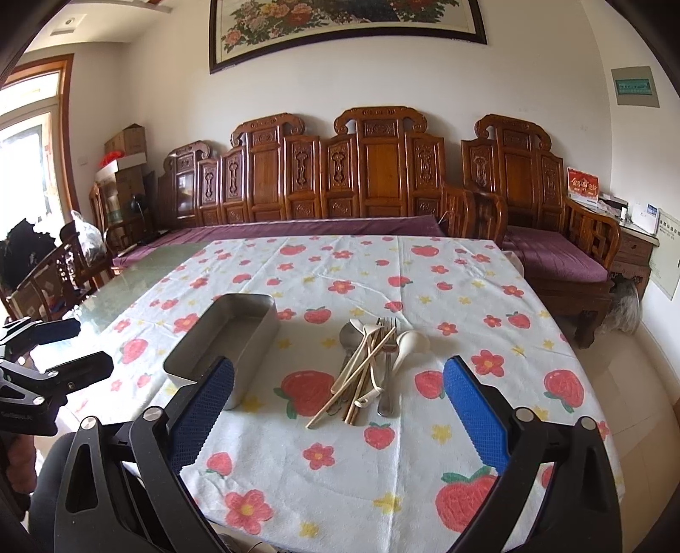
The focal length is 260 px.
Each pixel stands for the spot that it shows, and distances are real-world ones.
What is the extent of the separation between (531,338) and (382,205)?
3.801 feet

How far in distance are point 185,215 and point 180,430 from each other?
204.6cm

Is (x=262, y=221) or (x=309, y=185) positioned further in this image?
(x=262, y=221)

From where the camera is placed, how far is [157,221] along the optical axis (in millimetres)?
1737

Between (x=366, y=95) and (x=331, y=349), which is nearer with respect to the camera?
(x=331, y=349)

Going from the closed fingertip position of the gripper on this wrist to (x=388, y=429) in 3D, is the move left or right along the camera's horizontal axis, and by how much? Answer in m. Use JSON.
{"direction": "right", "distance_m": 0.056}

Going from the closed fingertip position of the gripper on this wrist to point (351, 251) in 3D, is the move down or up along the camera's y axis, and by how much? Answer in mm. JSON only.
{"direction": "up", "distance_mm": 135}

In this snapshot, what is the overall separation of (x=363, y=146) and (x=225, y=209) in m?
0.978

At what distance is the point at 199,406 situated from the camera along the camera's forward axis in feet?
0.246

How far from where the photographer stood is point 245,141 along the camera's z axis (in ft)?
4.670

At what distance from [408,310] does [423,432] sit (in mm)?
245

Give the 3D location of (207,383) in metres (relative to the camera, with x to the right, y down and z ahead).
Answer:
(-0.049, 0.036, 0.084)

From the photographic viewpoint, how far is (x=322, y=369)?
36.2 cm

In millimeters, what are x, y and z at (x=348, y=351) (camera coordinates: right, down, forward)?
(15, 96, 387)

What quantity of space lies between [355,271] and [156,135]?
2.176 metres

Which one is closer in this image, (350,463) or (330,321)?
(350,463)

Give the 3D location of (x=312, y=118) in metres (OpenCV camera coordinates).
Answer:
(-0.158, -1.005, 1.327)

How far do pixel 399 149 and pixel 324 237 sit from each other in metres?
0.817

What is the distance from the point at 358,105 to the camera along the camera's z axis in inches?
48.82

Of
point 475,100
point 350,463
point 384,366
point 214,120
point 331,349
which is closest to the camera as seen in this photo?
point 350,463

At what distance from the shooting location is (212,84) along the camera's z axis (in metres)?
1.270

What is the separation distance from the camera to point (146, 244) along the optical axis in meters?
1.448

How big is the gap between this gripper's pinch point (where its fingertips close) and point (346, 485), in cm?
18.6

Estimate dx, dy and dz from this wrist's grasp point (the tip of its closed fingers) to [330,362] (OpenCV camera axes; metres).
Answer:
(-0.012, 0.074, 0.244)

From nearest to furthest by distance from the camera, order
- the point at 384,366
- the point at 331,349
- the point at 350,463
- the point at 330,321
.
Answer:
the point at 350,463 < the point at 384,366 < the point at 331,349 < the point at 330,321

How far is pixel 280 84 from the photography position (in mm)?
1238

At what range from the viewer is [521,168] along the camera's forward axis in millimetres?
1109
